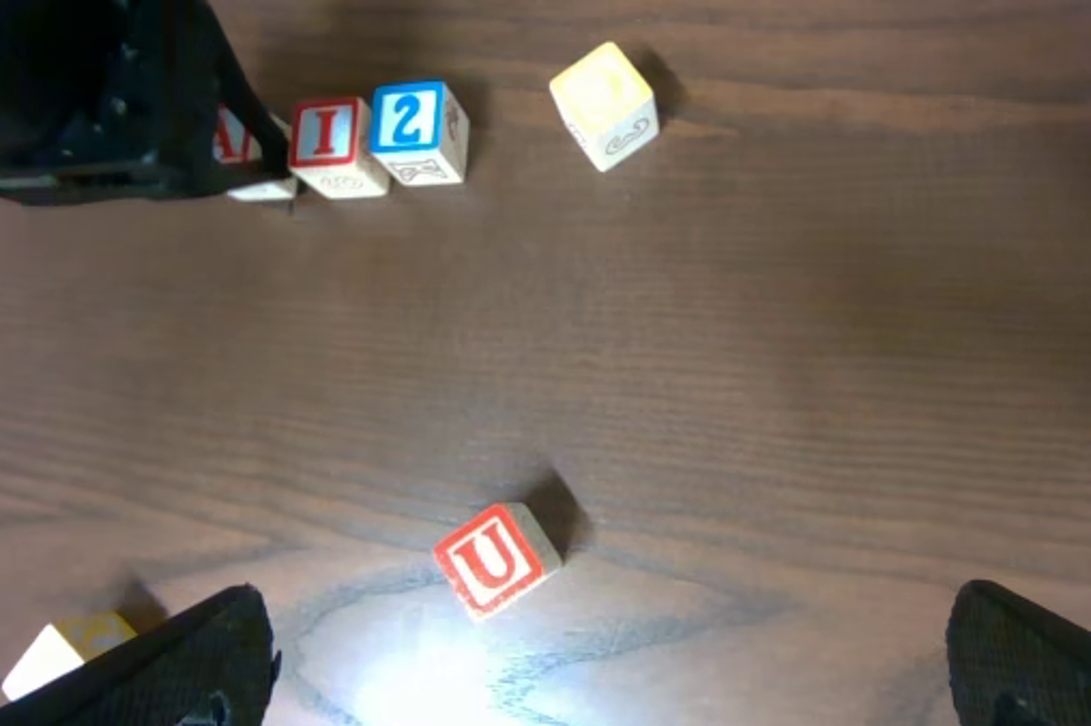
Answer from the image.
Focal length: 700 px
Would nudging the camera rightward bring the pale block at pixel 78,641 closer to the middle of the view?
No

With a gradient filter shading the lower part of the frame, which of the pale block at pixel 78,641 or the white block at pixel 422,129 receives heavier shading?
The pale block

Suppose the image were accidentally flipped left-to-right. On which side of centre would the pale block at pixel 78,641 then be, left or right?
Right

